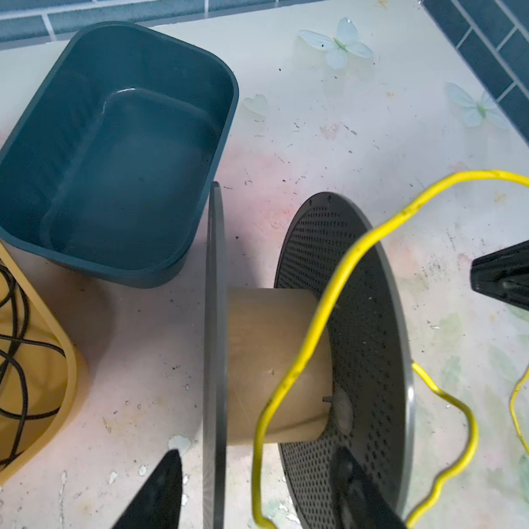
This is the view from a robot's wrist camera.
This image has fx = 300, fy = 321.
**How far sideways must you move the gripper to be aligned with the blue tub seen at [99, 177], in centimetres? Answer in a sentence.**
Measured sideways from the fingers, the position of the blue tub is 16.0 centimetres left.

**In the gripper's own coordinates, how far up or down is the blue tub from its approach axis, in centimetres? Answer in a sentence.**
In the end effector's frame, the blue tub's up/down displacement from the approach line is 4.5 centimetres up.

**Give the depth of the blue tub relative to the camera. Use centimetres. Answer in a sentence.**
Relative to the camera, the blue tub sits at a depth of 31.6 centimetres.

